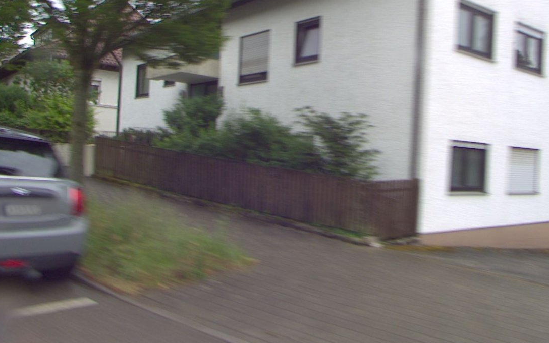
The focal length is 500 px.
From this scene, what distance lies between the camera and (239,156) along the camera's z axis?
10.4 metres

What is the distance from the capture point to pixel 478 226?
10.2 meters

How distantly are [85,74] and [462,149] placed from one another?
23.2 ft

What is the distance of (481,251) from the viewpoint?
988 centimetres

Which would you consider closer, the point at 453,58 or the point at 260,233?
the point at 260,233

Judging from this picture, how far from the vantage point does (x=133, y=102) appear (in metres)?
20.3

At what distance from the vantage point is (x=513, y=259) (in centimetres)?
971

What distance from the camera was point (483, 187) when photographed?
403 inches

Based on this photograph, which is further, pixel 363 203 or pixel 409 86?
pixel 409 86

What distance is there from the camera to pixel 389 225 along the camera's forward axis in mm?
8577

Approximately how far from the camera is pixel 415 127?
8.98 m

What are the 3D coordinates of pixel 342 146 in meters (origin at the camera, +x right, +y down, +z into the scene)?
(1.27, -0.46, 9.14)

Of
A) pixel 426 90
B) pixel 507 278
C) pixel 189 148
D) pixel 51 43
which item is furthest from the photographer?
pixel 189 148

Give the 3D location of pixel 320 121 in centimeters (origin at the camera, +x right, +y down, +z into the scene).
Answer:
(90, -95, 960)

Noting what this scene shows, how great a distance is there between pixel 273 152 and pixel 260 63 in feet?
14.0

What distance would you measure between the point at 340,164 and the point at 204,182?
3008mm

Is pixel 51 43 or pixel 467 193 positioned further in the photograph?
pixel 467 193

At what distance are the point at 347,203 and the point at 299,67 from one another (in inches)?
177

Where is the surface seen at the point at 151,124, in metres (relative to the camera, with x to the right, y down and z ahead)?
(-4.61, -1.72, 18.80)

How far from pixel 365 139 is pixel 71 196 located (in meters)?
5.26

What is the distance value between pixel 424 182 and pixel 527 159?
391 centimetres

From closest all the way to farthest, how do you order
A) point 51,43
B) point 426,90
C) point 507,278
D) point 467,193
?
point 507,278 → point 51,43 → point 426,90 → point 467,193

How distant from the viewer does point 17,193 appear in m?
4.21
